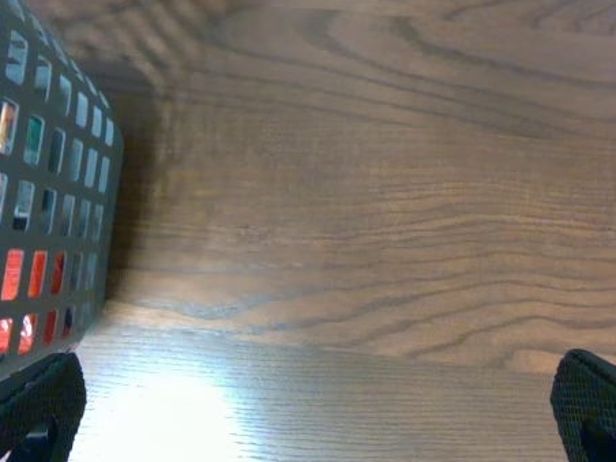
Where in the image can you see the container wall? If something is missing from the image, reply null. column 10, row 190
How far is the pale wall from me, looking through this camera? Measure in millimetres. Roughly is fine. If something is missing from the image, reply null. null
